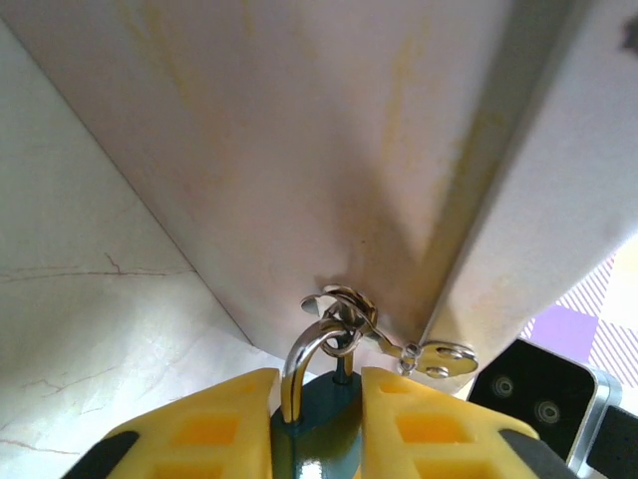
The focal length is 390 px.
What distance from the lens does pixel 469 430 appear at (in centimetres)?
6.3

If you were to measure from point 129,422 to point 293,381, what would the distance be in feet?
0.098

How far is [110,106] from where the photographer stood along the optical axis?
6.9cm

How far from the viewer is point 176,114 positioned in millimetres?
65

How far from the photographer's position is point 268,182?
0.233 ft

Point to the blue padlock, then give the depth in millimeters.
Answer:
[329, 424], 79 millimeters

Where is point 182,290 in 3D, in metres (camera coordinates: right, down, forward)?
(-0.042, 0.016, 0.124)

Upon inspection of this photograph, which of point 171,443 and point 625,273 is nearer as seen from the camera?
point 171,443

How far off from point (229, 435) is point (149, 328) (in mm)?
58

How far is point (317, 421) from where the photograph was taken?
7.8 cm

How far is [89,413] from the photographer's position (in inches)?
4.03

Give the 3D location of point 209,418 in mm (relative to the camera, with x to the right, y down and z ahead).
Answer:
(-19, 32, 70)

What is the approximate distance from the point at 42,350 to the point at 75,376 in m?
0.014

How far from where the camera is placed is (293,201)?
0.072m

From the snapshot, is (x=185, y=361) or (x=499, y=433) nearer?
(x=499, y=433)

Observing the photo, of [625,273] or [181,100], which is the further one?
[625,273]

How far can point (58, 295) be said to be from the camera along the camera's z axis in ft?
0.270

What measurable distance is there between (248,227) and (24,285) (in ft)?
0.147

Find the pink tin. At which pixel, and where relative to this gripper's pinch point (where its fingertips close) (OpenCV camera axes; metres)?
[299,150], offset (-0.003, -0.049, -0.032)
